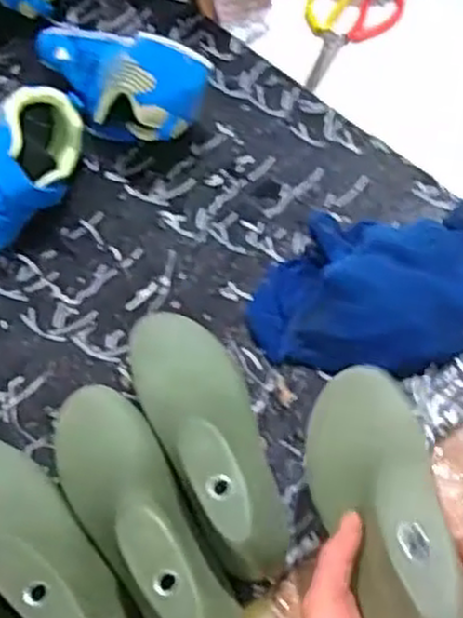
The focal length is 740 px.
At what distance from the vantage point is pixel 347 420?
0.498 metres

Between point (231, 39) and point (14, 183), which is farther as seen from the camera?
point (231, 39)

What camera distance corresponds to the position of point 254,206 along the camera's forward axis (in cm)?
73.0

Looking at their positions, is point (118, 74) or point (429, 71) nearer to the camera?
point (118, 74)

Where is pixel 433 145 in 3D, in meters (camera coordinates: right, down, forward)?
(0.210, -0.168, 0.768)

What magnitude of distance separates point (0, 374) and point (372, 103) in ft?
1.529

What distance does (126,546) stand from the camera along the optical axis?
480mm

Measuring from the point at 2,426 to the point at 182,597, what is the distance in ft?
0.882

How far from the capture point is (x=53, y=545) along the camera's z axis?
1.737ft

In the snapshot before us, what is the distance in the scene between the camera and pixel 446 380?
1.933 feet

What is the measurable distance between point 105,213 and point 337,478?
39.5cm

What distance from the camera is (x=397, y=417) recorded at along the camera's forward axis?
0.490 metres

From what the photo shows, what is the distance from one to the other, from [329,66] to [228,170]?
0.191 metres

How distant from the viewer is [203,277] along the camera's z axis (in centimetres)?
69.4

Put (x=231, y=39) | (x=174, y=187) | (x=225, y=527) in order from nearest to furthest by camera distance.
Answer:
1. (x=225, y=527)
2. (x=174, y=187)
3. (x=231, y=39)

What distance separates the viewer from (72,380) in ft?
2.210

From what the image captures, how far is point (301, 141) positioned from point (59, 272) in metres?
0.269

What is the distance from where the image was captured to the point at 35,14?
0.902 metres

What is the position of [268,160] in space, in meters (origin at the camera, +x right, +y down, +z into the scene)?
(0.039, -0.146, 0.756)

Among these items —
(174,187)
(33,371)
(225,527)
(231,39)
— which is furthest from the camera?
(231,39)

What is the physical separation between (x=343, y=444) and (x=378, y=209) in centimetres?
29.0

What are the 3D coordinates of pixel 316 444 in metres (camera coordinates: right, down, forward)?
(0.059, 0.093, 0.502)
